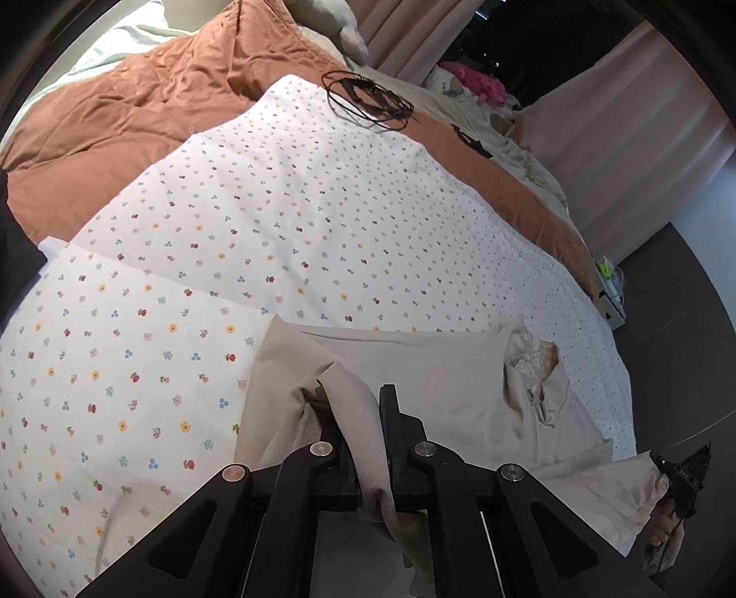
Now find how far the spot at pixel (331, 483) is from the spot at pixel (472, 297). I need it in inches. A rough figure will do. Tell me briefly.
Approximately 15 inches.
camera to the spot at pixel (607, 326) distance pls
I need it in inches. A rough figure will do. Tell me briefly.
Roughly 31 inches.
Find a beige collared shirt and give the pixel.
(455, 382)
